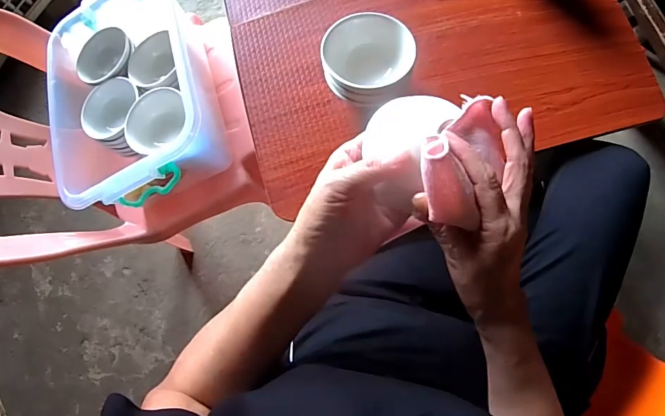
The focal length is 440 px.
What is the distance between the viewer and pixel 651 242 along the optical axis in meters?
0.979

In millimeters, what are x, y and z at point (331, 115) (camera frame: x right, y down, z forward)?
(-2, -116, 539)

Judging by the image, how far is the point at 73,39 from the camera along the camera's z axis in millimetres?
590

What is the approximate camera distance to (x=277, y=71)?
557mm

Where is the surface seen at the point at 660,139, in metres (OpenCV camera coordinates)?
(0.913, -0.211, 0.960)

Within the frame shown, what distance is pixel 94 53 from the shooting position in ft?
1.980

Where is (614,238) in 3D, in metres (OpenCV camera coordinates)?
(0.335, 0.033, 0.441)

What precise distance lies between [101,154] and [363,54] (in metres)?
0.414

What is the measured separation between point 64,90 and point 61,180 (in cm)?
15.4

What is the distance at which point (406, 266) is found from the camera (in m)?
0.511

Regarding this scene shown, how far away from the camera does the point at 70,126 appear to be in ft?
1.829

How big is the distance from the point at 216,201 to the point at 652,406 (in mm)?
812

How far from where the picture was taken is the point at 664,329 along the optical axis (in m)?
0.947

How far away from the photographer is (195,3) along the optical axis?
126.2 centimetres

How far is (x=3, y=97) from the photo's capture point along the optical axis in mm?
1221
